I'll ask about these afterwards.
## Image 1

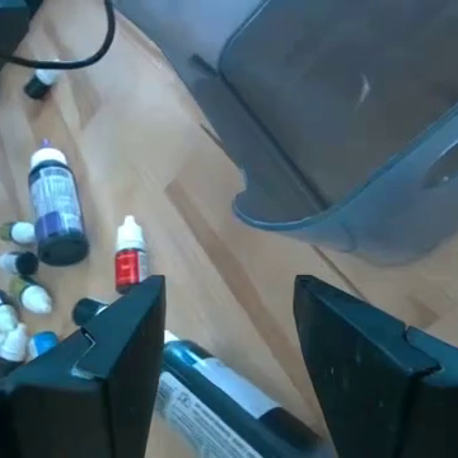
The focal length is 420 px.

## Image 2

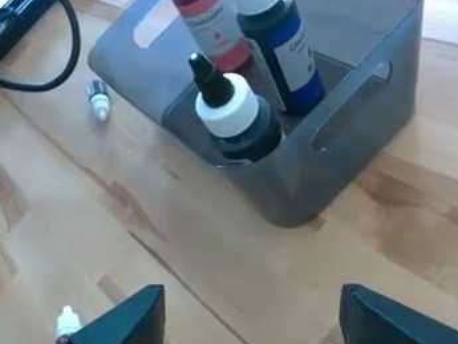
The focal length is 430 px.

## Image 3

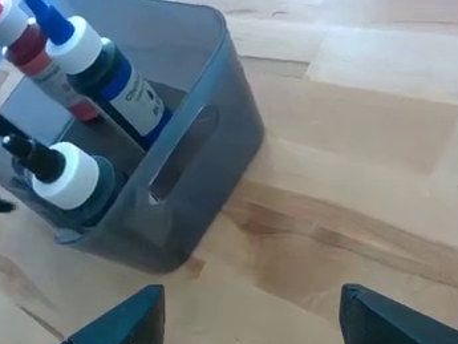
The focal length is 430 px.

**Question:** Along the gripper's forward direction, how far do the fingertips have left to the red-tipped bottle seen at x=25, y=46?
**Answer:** 20.6 cm more.

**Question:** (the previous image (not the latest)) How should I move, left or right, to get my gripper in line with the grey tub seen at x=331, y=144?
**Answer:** That's right.

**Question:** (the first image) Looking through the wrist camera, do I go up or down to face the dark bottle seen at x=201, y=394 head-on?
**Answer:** Down, in the image.

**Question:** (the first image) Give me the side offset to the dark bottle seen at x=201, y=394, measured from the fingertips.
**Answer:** Roughly 1.0 cm to the left.

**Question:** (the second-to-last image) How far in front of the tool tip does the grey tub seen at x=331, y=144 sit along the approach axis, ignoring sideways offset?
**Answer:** 12.6 cm ahead.

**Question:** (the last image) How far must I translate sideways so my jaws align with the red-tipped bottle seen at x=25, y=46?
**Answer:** Maybe 13.8 cm to the left.

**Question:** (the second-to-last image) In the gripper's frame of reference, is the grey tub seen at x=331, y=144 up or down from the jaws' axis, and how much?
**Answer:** Looks like 2.1 cm up.

